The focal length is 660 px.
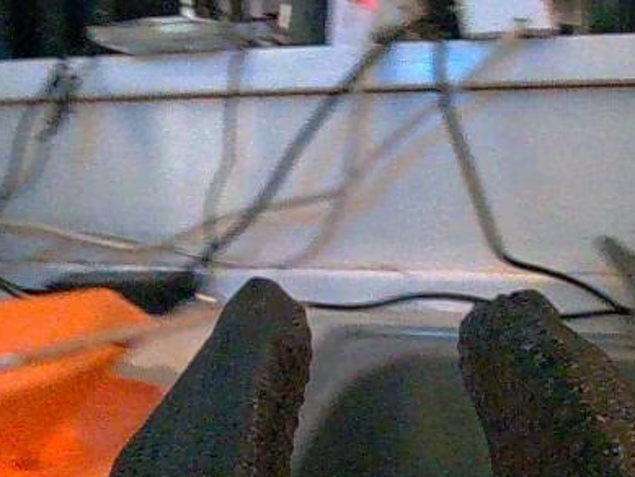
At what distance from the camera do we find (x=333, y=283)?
24.11 inches

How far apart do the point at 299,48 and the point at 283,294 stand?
20.05 inches

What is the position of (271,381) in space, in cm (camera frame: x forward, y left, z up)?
(7.8, 0.5, -1.7)

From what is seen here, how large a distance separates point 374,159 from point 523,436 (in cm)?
51.4

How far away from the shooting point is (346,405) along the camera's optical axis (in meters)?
0.434

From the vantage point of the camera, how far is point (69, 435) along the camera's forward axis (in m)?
0.337

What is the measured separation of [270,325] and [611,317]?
0.526 metres

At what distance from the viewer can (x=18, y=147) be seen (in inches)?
26.83

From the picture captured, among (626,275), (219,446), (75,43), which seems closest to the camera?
(219,446)

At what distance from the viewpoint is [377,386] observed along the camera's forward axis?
0.470 m

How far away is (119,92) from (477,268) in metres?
0.373

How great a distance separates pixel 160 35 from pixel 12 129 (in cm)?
22.4

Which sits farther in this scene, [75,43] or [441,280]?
[75,43]

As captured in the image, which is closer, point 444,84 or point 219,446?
point 219,446

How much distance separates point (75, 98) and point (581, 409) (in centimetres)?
64.4

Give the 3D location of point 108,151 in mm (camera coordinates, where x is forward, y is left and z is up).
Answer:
(659, 207, 86)

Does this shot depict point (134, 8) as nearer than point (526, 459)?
No

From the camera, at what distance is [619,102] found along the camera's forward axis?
1.766 feet

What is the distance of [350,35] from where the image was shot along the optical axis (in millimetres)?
622

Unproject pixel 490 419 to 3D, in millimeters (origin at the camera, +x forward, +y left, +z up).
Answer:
(94, -25, -26)

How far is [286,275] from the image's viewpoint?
62.4 cm

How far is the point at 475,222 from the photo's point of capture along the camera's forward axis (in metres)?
0.580

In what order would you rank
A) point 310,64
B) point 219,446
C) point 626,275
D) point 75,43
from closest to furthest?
point 219,446 < point 626,275 < point 310,64 < point 75,43
